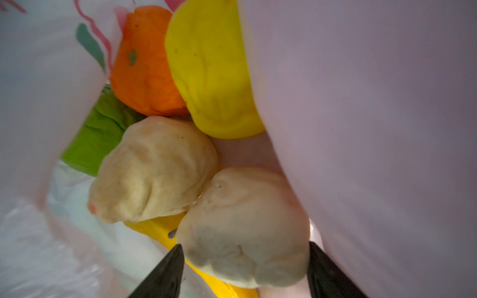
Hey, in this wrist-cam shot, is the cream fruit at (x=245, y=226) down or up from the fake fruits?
Down
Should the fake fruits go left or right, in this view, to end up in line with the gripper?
Right
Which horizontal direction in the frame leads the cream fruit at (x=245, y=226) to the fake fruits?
Left
